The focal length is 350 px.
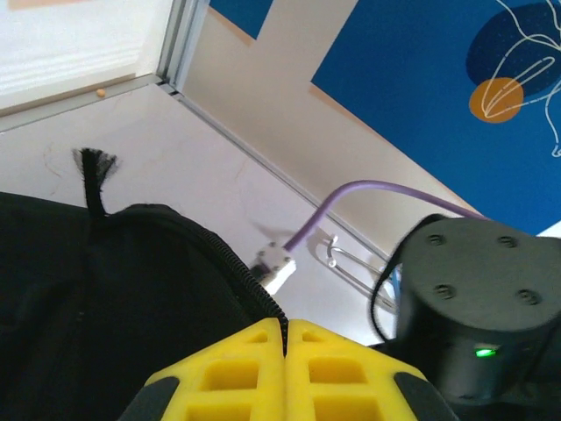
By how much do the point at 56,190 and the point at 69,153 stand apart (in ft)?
0.202

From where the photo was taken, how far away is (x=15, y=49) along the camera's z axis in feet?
1.261

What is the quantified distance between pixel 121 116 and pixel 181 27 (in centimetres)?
20.1

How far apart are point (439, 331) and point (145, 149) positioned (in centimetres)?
44.6

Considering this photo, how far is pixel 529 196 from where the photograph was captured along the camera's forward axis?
0.497 metres

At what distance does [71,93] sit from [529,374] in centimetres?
57.6

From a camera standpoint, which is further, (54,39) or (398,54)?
(398,54)

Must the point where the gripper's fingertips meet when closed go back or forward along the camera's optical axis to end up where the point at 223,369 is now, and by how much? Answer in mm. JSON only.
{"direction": "back", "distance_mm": 22}

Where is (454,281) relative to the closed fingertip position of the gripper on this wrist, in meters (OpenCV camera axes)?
(0.062, -0.008, 0.033)

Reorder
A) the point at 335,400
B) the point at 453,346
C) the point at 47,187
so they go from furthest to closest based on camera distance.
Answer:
the point at 47,187
the point at 453,346
the point at 335,400

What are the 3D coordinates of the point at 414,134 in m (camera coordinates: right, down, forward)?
(0.203, -0.113, 0.524)

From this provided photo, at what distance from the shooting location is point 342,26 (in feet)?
1.622

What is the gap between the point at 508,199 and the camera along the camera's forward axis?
0.512m

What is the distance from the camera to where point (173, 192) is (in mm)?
448

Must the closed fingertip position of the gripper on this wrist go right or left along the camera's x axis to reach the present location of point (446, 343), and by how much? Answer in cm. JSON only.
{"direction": "right", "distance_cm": 5.7}

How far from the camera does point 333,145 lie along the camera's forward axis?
0.590 meters

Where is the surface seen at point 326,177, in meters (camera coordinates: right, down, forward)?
(0.082, -0.056, 0.627)

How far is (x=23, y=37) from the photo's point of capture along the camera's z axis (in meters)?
0.383

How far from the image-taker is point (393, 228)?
619 mm

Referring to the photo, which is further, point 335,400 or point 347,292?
point 347,292

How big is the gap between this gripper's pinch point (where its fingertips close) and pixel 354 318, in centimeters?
38.6

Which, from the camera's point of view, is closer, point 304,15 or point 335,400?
point 335,400

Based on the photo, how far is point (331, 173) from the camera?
61.8 cm

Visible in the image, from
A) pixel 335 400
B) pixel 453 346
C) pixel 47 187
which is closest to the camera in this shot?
pixel 335 400

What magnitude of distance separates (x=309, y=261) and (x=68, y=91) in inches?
16.41

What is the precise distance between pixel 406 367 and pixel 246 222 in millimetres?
413

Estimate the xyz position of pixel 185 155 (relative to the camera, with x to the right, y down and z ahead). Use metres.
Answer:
(-0.140, -0.077, 0.502)
